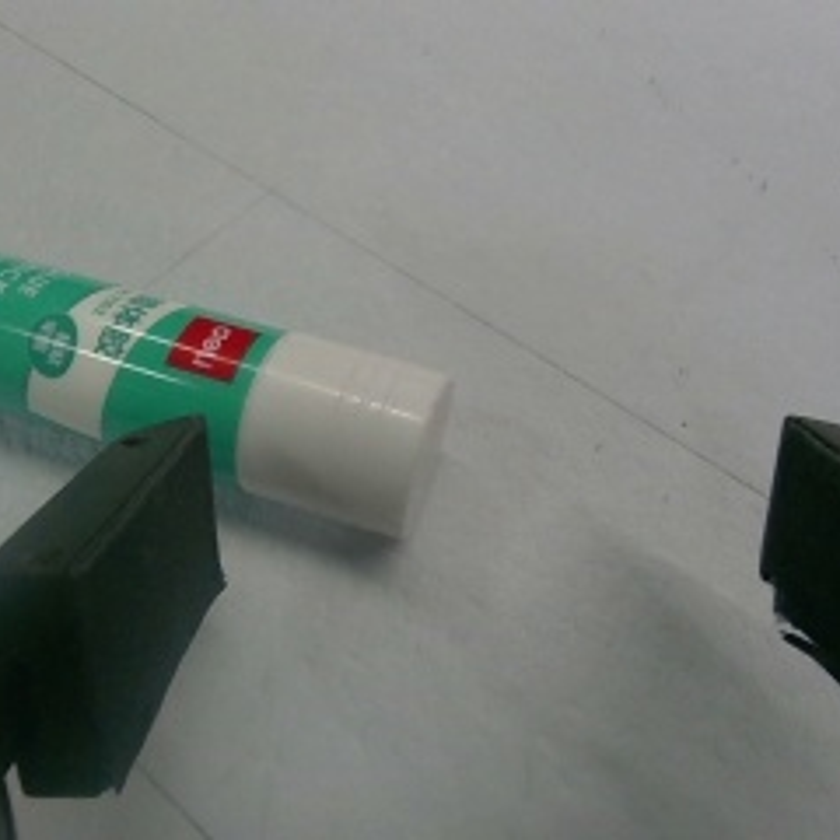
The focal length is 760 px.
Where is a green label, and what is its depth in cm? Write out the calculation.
Location: (64, 348)
Edge pixels: (64, 424), (102, 286)
Span in the image = √((102 - 64)² + (424 - 286)²) = 143 px
Real span ≈ 2.2 cm
Depth = focal length × real span / span in the image = 760 × 2.2 / 143 = 11.7 cm
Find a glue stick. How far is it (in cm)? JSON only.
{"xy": [12, 334], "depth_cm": 11.3}
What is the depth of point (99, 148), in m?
0.167
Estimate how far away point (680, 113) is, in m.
0.182
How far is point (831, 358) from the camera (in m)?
0.147
